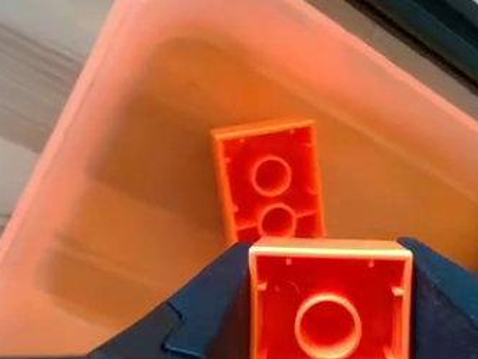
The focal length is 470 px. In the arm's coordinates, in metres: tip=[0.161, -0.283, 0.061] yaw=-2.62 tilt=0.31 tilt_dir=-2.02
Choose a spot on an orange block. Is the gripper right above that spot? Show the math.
Orange block: at (262, 150)
Going straight down, the gripper lands at: (324, 257)
Gap right in the image ≈ -0.004 m
Gap up in the image ≈ 0.019 m
Image right, in the arm's axes = (cos(yaw), sin(yaw)) = (cos(-2.62), sin(-2.62)) = (-0.867, -0.498)
Image up, in the arm's axes = (-sin(yaw), cos(yaw)) = (0.498, -0.867)
Move = gap right × image right + gap up × image up = -0.004 × (-0.867, -0.498) + 0.019 × (0.498, -0.867) = (0.013, -0.014) m
Target = tip + move = (0.161, -0.283) + (0.013, -0.014) = (0.174, -0.297) m
Distance to move = √(0.013² + (-0.014)²) = 0.019 m
Lined up (within 0.02 m)? 0.019 < 0.02, so yes
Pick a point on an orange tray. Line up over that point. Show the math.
Orange tray: at (221, 55)
Going straight down, the gripper lands at: (324, 257)
Gap right in the image ≈ -0.014 m
Gap up in the image ≈ 0.050 m
Image right, in the arm's axes = (cos(yaw), sin(yaw)) = (cos(-2.62), sin(-2.62)) = (-0.867, -0.498)
Image up, in the arm's axes = (-sin(yaw), cos(yaw)) = (0.498, -0.867)
Move = gap right × image right + gap up × image up = -0.014 × (-0.867, -0.498) + 0.050 × (0.498, -0.867) = (0.037, -0.036) m
Target = tip + move = (0.161, -0.283) + (0.037, -0.036) = (0.198, -0.319) m
Distance to move = √(0.037² + (-0.036)²) = 0.052 m
Already lined up (within 0.02 m)? 0.052 ≥ 0.02, so no
